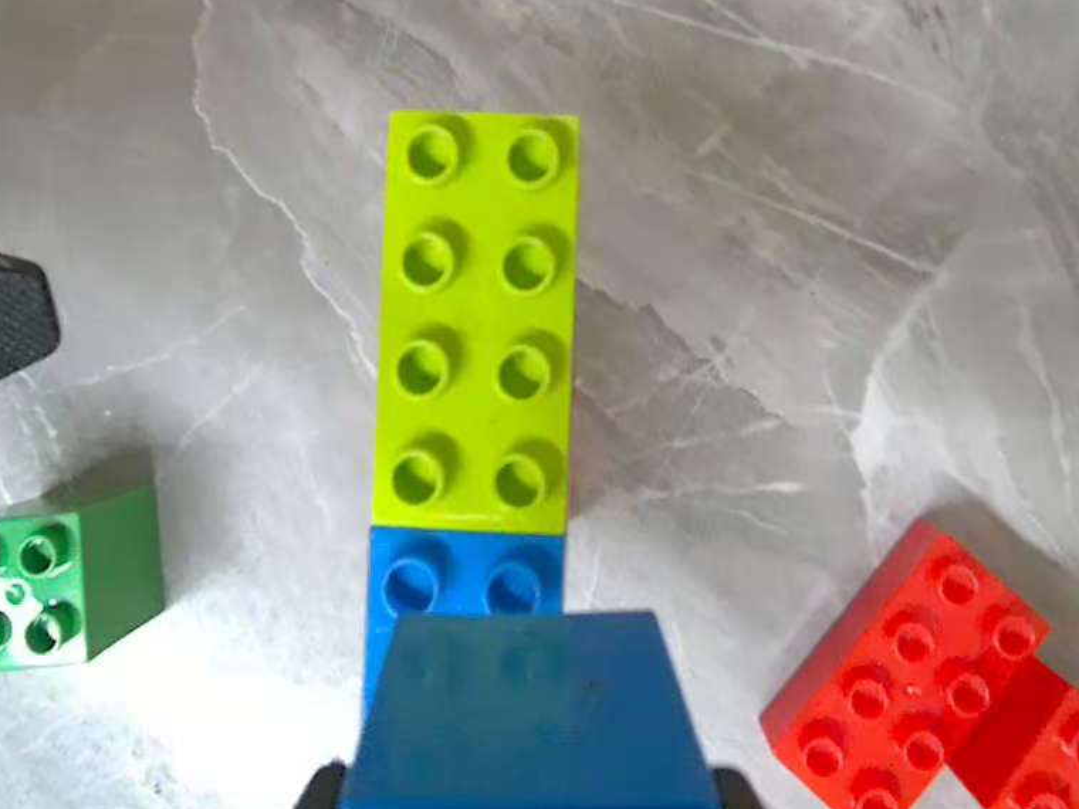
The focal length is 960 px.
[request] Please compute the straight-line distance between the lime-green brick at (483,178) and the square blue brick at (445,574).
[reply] 2.3 inches
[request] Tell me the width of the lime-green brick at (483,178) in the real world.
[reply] 1.2 inches
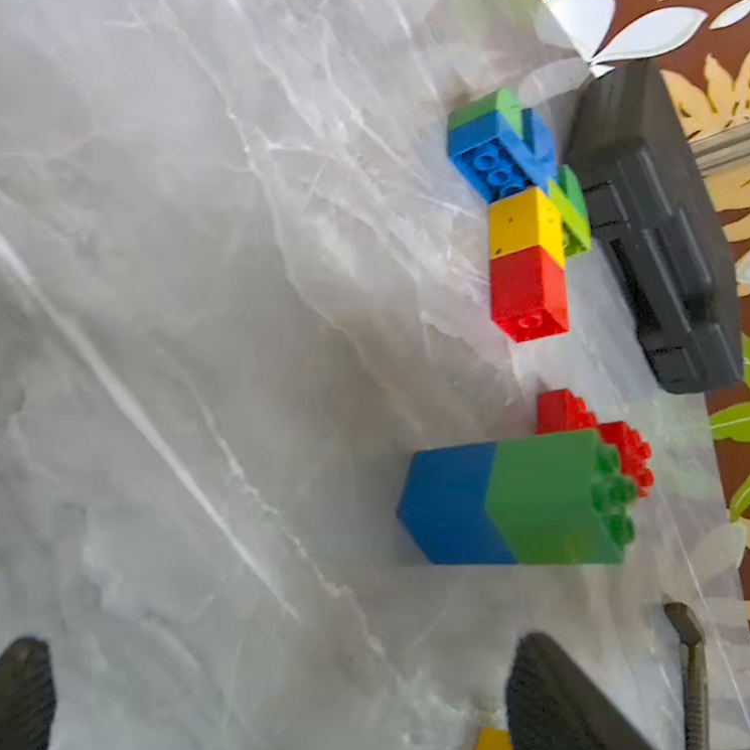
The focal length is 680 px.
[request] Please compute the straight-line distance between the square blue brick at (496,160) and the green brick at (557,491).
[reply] 8.2 inches
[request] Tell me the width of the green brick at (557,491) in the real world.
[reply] 2.0 inches
